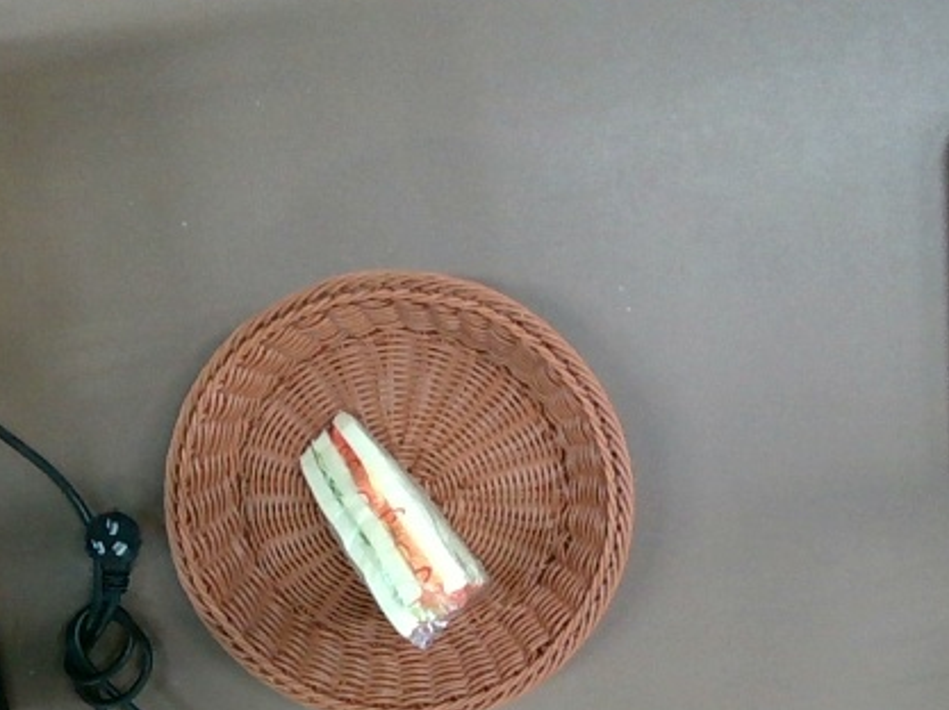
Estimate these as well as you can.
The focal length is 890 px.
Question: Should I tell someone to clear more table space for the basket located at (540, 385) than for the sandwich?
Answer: yes

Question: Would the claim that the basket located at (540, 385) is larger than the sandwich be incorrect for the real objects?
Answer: no

